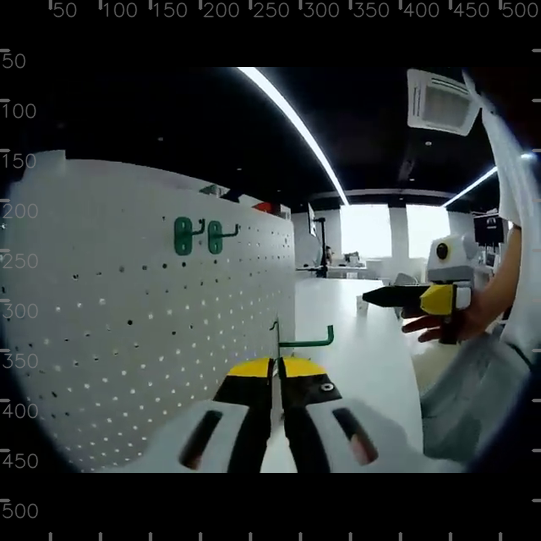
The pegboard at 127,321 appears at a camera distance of 0.4ft.
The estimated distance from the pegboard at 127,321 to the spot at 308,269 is 7.1ft.
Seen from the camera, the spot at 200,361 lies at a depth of 0.7ft.
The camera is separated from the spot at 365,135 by 6.4ft.
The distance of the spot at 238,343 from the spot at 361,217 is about 18.7ft.
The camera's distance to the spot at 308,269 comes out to 7.2ft.
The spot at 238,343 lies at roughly 0.9ft from the camera.
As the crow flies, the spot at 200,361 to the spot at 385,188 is 17.6ft.
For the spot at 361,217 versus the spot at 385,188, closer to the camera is the spot at 385,188.
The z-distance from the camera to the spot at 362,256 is 16.3ft.
